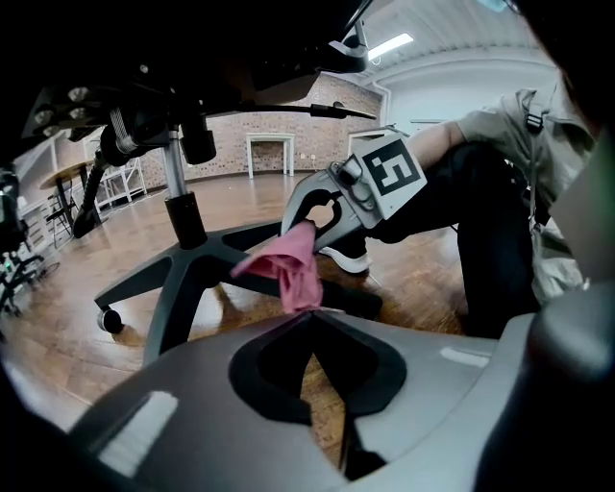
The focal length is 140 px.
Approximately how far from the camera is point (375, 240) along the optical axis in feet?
1.934

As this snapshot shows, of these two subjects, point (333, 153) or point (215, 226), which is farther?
point (333, 153)

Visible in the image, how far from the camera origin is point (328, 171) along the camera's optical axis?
0.600 feet

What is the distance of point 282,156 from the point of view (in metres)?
2.843

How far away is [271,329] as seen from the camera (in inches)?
2.92

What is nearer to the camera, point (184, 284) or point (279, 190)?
point (184, 284)

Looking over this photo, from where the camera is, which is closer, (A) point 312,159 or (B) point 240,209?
(B) point 240,209

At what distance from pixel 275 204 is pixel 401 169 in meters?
0.962

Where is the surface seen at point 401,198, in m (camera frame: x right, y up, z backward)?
(0.104, 0.050, -0.144)

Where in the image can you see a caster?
[110, 322]

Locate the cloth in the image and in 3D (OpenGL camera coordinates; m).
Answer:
[293, 269], at (-0.016, -0.029, -0.157)

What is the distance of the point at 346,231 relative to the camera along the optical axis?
0.194 metres

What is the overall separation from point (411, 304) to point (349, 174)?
1.208ft

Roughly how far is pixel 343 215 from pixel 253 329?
6.53 inches

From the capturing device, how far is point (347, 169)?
157 mm

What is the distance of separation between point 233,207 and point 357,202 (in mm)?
994

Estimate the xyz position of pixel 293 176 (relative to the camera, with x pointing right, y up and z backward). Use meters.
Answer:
(-0.278, 1.245, -2.579)

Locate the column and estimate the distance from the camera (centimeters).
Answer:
(178,196), 16.7 centimeters

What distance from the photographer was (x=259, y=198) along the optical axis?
115.2 centimetres

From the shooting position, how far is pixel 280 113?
2.405 m
